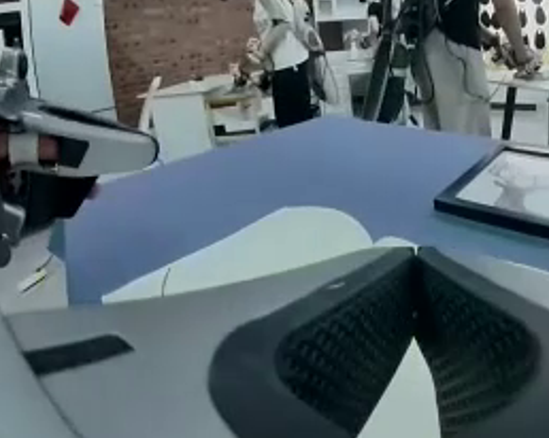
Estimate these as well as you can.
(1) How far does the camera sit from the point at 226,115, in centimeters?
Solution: Estimated at 238cm.
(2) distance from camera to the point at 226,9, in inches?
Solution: Maybe 129in.
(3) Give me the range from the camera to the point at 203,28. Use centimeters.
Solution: Estimated at 325cm.
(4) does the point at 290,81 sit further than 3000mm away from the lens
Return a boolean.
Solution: False
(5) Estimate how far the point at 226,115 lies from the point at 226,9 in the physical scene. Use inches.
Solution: Estimated: 70in.
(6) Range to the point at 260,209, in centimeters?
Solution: 45cm or so.
